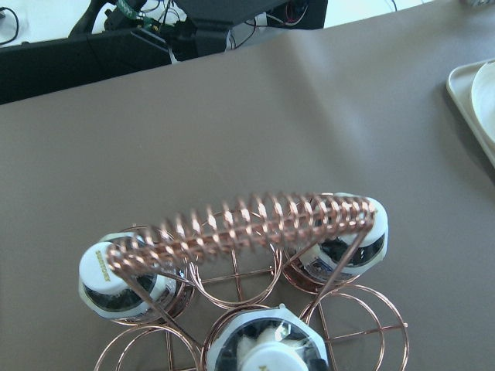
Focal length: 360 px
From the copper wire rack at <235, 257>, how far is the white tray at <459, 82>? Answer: 0.424 m.
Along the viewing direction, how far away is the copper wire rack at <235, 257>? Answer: 0.437 m.
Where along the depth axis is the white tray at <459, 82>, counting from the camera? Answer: 0.537 m.
